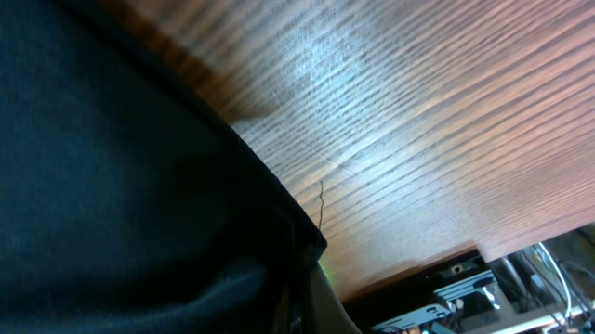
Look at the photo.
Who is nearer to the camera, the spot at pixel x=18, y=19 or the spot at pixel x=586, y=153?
spot at pixel x=18, y=19
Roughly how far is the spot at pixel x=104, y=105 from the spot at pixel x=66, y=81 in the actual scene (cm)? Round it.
1
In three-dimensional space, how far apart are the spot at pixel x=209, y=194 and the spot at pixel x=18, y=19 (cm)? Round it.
8
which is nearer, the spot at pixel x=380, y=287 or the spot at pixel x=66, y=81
spot at pixel x=66, y=81
